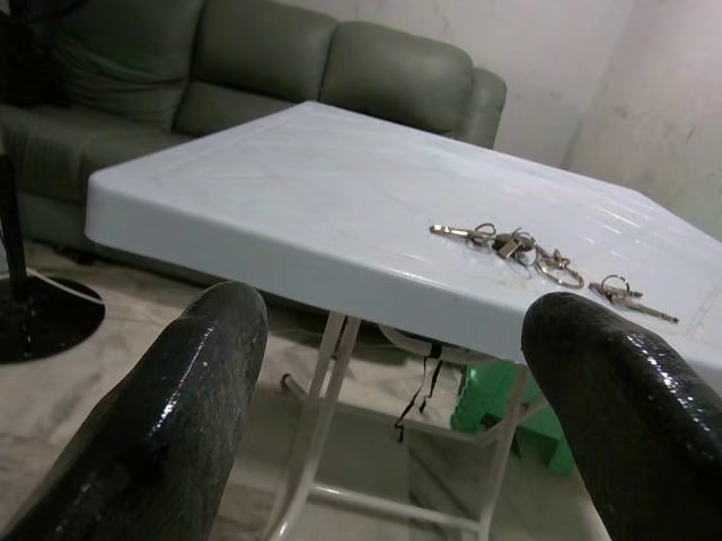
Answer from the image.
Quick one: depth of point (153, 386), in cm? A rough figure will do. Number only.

6

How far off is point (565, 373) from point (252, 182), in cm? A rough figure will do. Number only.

37

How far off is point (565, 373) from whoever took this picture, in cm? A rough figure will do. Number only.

9

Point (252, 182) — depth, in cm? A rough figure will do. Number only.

41

